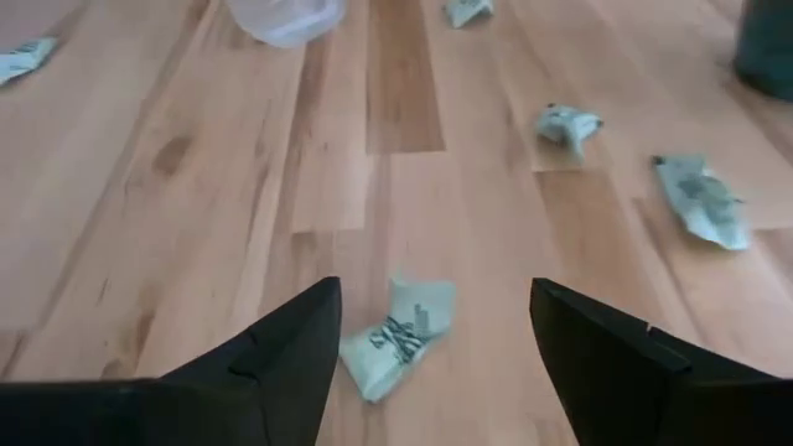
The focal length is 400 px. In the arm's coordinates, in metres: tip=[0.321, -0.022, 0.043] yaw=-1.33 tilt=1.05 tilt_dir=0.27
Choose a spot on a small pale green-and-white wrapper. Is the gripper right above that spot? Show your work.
Small pale green-and-white wrapper: at (381, 353)
Going straight down, the gripper lands at: (440, 365)
Error right in the picture ≈ -0.022 m
Error up in the picture ≈ 0.002 m
Picture right, in the arm's axes = (cos(yaw), sin(yaw)) = (cos(-1.33), sin(-1.33)) = (0.238, -0.971)
Picture up, in the arm's axes = (-sin(yaw), cos(yaw)) = (0.971, 0.238)
Move = error right × picture right + error up × picture up = -0.022 × (0.238, -0.971) + 0.002 × (0.971, 0.238) = (-0.003, 0.022) m
Target = tip + move = (0.321, -0.022) + (-0.003, 0.022) = (0.318, 0.000) m
Distance to move = √((-0.003)² + 0.022²) = 0.022 m
Lined up (within 0.02 m)? 0.022 ≥ 0.02, so no
